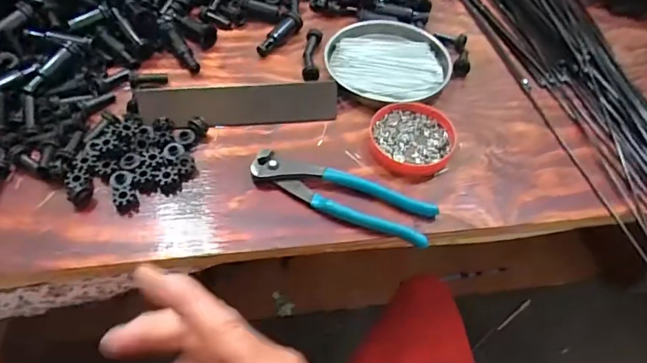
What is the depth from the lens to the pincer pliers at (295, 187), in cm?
41.2
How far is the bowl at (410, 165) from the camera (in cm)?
45.3
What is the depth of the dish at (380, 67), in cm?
51.8
